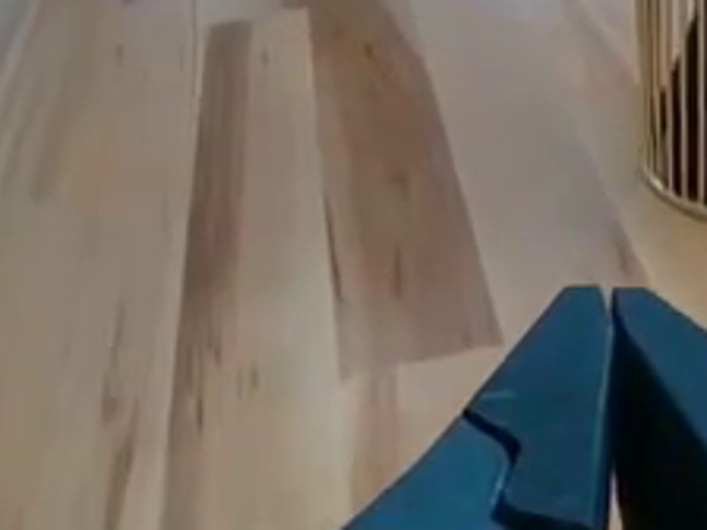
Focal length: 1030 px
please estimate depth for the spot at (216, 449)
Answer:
around 10.4in
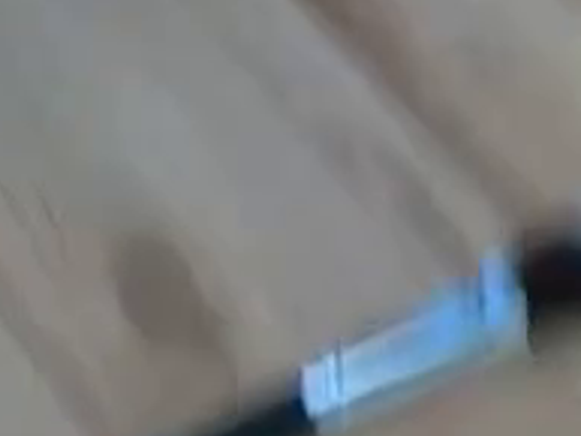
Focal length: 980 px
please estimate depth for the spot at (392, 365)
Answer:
around 7.5in
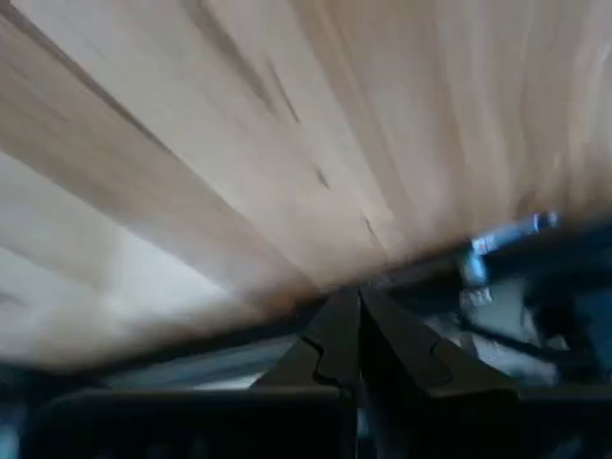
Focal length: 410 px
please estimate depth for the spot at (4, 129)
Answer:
around 4.9in
